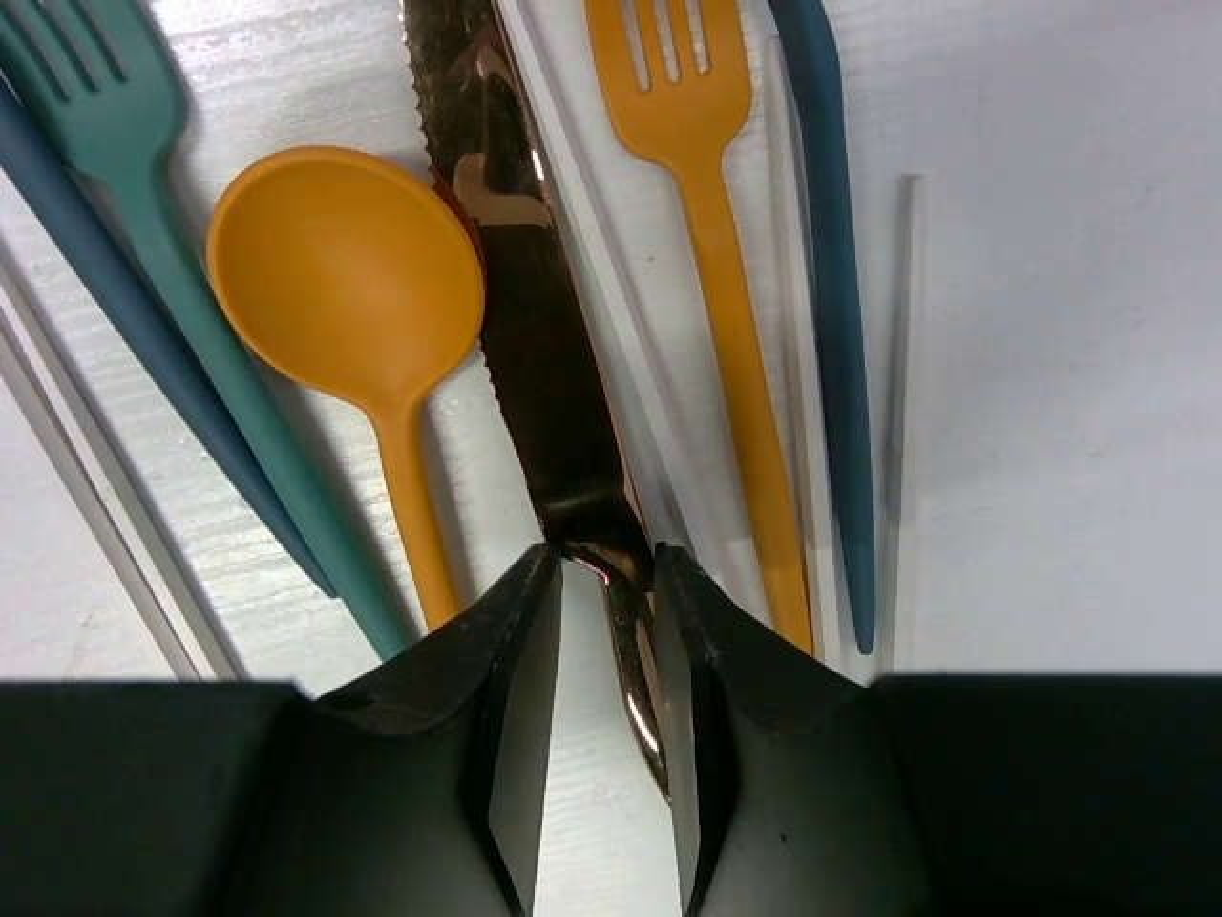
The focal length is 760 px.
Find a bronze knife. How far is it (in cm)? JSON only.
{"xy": [485, 148], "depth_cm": 11.5}
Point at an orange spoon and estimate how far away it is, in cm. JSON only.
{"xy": [346, 268], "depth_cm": 11.5}
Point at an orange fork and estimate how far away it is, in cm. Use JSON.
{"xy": [680, 123], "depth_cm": 11.7}
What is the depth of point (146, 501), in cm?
14.3
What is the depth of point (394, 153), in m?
0.119
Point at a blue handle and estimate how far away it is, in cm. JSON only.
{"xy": [31, 163], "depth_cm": 11.2}
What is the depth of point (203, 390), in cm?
13.1
